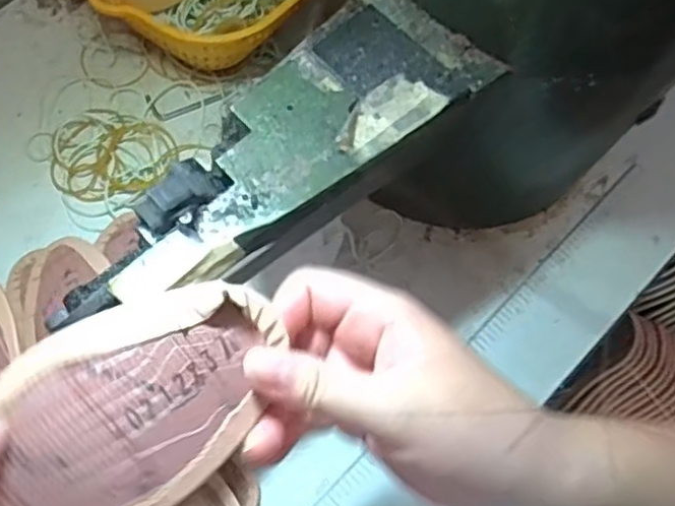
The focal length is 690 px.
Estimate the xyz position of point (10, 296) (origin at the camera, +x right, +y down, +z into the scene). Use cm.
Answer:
(-23.1, 3.1, 45.9)

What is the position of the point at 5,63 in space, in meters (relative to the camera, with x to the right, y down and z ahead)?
(-0.271, -0.156, 0.529)

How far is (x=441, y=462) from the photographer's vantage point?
267 millimetres

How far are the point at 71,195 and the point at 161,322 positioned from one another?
28.4 centimetres

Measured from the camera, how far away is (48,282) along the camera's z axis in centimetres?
45.0

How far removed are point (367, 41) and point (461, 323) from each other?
23.2 centimetres

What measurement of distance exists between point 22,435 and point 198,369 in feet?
0.225

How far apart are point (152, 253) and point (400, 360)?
0.393ft

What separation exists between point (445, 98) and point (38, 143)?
0.324 metres

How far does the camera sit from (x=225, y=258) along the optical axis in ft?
1.050

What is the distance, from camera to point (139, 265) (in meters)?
0.306

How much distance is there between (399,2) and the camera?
37.5cm

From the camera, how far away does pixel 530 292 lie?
1.751 feet

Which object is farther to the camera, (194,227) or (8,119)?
(8,119)

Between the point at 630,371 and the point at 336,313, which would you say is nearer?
the point at 336,313

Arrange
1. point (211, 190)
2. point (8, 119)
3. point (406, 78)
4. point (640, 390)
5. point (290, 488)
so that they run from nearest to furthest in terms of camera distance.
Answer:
point (211, 190) < point (406, 78) < point (290, 488) < point (8, 119) < point (640, 390)

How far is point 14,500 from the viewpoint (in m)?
0.240

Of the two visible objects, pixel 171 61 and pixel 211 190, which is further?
pixel 171 61

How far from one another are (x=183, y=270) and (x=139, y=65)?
0.986 ft

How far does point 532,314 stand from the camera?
0.529m

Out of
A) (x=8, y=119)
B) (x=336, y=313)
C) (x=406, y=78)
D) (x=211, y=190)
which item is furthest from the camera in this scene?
(x=8, y=119)

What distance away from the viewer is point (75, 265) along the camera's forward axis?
1.474 feet

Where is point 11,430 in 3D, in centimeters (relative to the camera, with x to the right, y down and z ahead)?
(-11.7, 6.4, 23.4)
